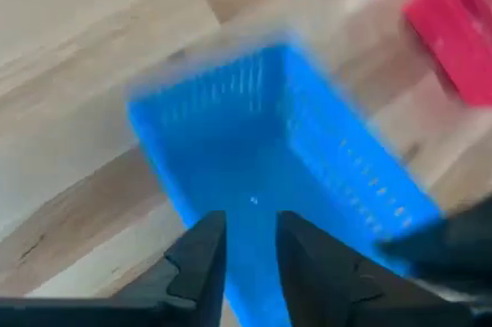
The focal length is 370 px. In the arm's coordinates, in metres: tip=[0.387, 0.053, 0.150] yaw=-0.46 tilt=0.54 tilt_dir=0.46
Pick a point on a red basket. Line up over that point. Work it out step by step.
Red basket: pixel (464, 42)
Spot straight below the gripper: (160, 207)
Error right in the picture ≈ 0.260 m
Error up in the picture ≈ 0.142 m
Picture right, in the arm's axes = (cos(yaw), sin(yaw)) = (cos(-0.46), sin(-0.46)) = (0.896, -0.444)
Picture up, in the arm's axes = (-sin(yaw), cos(yaw)) = (0.444, 0.896)
Move = error right * picture right + error up * picture up = 0.260 * (0.896, -0.444) + 0.142 * (0.444, 0.896) = (0.296, 0.012) m
Goal = tip + move = (0.387, 0.053) + (0.296, 0.012) = (0.683, 0.065) m
Distance to move = sqrt(0.296^2 + 0.012^2) = 0.296 m
Lined up before moving (within 0.02 m)? 0.296 >= 0.02, so no
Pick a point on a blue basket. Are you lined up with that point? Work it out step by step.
Blue basket: pixel (262, 148)
Spot straight below the gripper: (160, 207)
Error right in the picture ≈ 0.078 m
Error up in the picture ≈ 0.044 m
Picture right, in the arm's axes = (cos(yaw), sin(yaw)) = (cos(-0.46), sin(-0.46)) = (0.896, -0.444)
Picture up, in the arm's axes = (-sin(yaw), cos(yaw)) = (0.444, 0.896)
Move = error right * picture right + error up * picture up = 0.078 * (0.896, -0.444) + 0.044 * (0.444, 0.896) = (0.089, 0.005) m
Goal = tip + move = (0.387, 0.053) + (0.089, 0.005) = (0.476, 0.058) m
Distance to move = sqrt(0.089^2 + 0.005^2) = 0.089 m
Lined up (within 0.02 m)? 0.089 >= 0.02, so no
